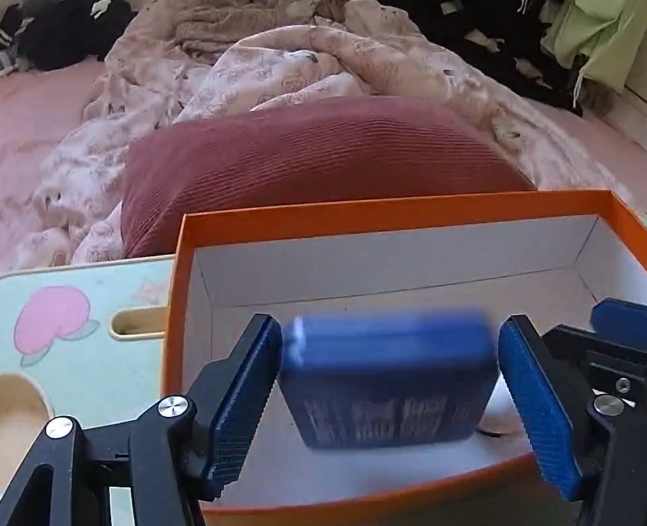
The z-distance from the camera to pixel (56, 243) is 434 mm.
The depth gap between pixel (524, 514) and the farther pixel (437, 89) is 440 mm.
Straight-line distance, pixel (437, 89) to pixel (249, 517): 620 mm.
